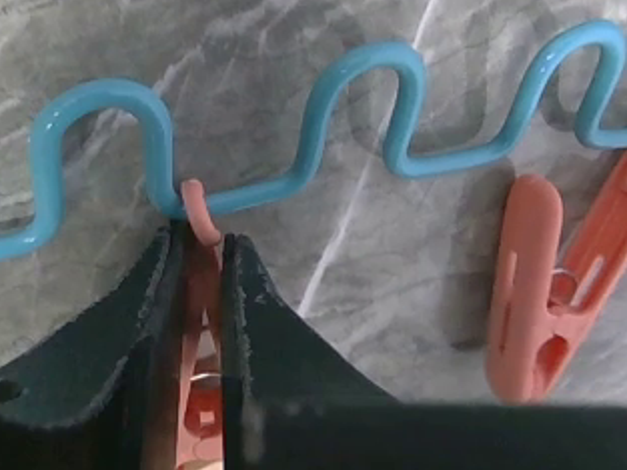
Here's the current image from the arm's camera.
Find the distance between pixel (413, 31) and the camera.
15.1 centimetres

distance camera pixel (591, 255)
19.6 centimetres

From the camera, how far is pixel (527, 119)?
17.1 centimetres

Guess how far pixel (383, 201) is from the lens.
17.0 centimetres

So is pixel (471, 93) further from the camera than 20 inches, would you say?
no

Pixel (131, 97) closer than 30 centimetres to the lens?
yes

